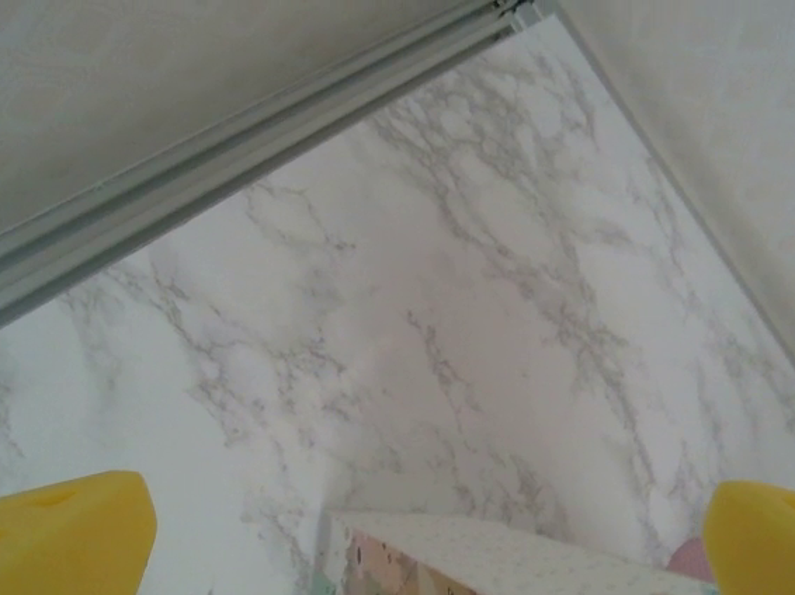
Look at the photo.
[INFO] the paper bag located at (417, 592) sideways distance from gripper: left by 4 mm
[INFO] fingertip approach distance the paper bag located at (417, 592): 68 mm
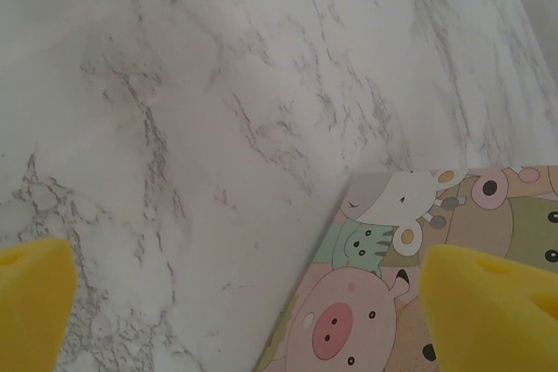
[INFO] the cartoon-animal printed sheet located at (350, 331) sideways distance from gripper: right by 51 mm
[INFO] fingertip approach distance the cartoon-animal printed sheet located at (350, 331): 63 mm
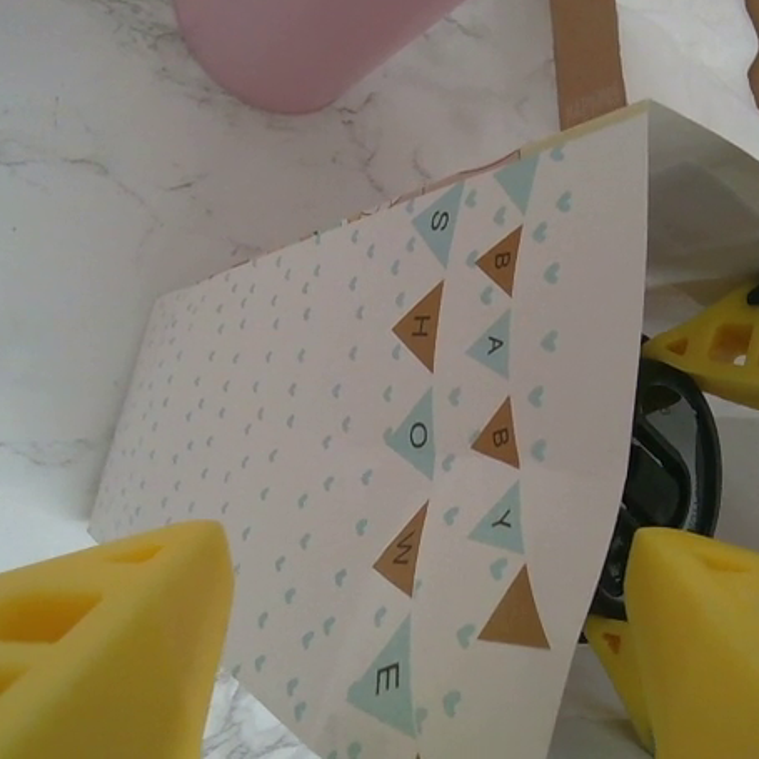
[INFO] the pink cylinder located at (284, 32) sideways distance from gripper: left by 66 mm
[INFO] fingertip approach distance the pink cylinder located at (284, 32): 240 mm
